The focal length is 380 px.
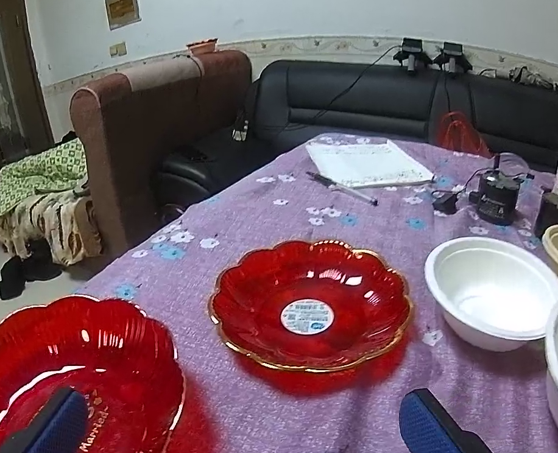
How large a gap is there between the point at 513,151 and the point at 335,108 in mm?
763

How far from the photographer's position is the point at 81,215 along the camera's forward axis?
1.44 m

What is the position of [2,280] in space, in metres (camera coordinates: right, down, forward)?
(-1.481, 0.244, 1.607)

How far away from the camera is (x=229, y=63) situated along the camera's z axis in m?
1.74

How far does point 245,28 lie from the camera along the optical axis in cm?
183.9

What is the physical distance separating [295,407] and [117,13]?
269.9cm

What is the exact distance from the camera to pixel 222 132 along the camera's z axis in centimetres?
171.1

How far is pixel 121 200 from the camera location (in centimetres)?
135.1

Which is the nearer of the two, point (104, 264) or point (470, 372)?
point (470, 372)

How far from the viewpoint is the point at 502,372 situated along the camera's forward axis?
238 millimetres

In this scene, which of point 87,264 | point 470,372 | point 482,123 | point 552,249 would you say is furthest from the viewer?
point 87,264

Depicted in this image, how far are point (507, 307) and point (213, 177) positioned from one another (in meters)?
1.19

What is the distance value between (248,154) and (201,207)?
1.09 meters

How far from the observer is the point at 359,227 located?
441 millimetres

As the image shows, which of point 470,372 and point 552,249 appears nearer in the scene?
point 470,372

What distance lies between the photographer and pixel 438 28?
1429 mm

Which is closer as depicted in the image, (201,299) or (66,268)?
(201,299)

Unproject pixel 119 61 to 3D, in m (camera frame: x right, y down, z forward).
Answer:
(-1.082, -1.212, 2.311)

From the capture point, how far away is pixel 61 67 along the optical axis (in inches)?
101.10

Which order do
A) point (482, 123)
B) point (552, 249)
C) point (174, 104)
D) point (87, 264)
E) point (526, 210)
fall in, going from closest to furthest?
1. point (552, 249)
2. point (526, 210)
3. point (482, 123)
4. point (174, 104)
5. point (87, 264)

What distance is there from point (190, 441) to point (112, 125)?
1.25 m

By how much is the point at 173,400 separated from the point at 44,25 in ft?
11.41

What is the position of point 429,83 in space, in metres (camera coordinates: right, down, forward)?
(0.621, -0.599, 1.380)
